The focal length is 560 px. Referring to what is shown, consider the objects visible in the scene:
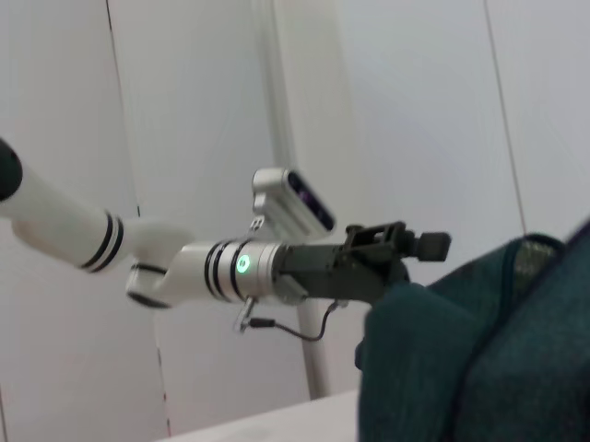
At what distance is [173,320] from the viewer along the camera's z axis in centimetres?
155.6

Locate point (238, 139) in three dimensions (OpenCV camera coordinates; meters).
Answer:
(-0.174, -0.230, 1.538)

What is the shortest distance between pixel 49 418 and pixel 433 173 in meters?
1.195

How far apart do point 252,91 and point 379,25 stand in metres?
0.648

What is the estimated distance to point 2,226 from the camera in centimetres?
144.7

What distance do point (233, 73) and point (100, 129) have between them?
0.386 m

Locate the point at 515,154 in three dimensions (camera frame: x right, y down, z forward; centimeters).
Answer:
(27.2, -8.7, 71.3)

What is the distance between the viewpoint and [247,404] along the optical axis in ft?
5.266

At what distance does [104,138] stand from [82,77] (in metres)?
0.165

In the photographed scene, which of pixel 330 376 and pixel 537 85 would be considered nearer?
pixel 537 85

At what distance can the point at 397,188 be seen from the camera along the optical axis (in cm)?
96.5

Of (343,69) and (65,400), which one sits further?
(65,400)

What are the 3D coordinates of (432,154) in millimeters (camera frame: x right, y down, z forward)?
(203, -106, 863)

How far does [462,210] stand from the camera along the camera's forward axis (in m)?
0.820

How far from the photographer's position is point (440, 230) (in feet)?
2.860

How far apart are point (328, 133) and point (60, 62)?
2.470 feet

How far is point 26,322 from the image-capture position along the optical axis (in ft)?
4.763

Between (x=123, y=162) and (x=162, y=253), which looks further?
(x=123, y=162)

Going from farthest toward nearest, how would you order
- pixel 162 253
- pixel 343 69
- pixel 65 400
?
pixel 65 400
pixel 343 69
pixel 162 253

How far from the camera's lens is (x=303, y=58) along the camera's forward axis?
130.2cm

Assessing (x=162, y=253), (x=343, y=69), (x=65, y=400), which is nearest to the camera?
(x=162, y=253)

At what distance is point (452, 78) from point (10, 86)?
1.156 metres

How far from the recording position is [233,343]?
159.3 cm
